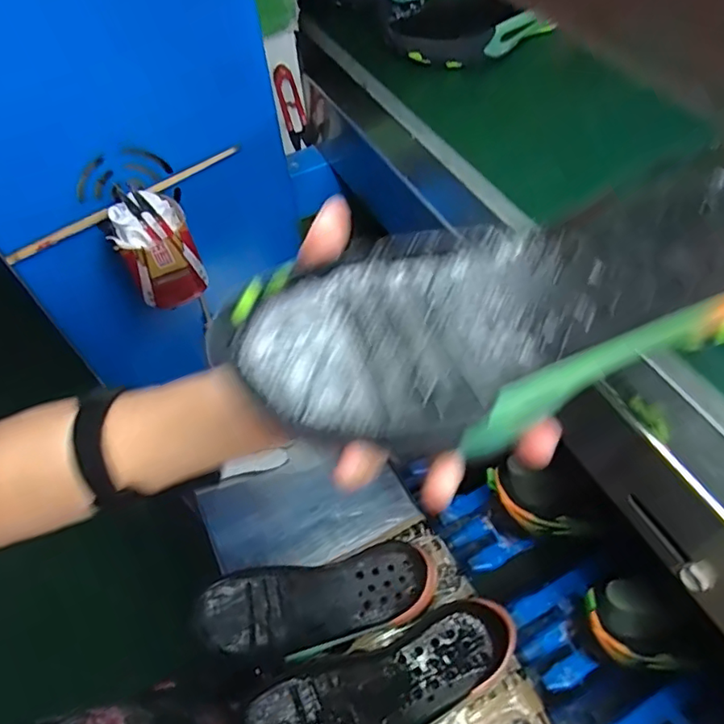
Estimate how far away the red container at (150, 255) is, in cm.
52.4
